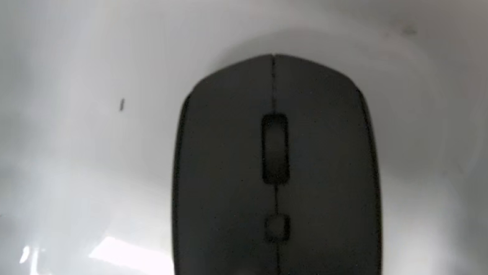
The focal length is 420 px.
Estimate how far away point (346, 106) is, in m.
0.105
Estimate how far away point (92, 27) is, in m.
0.119
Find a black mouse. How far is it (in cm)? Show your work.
Location: (278, 233)
Endpoints: (173, 227), (381, 227)
Apparent size = 381 - 173 = 208 px
Physical size: about 5.2 cm
Depth = focal length * physical size / apparent size = 420 * 5.2 / 208 = 10.5 cm
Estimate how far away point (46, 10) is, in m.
0.115
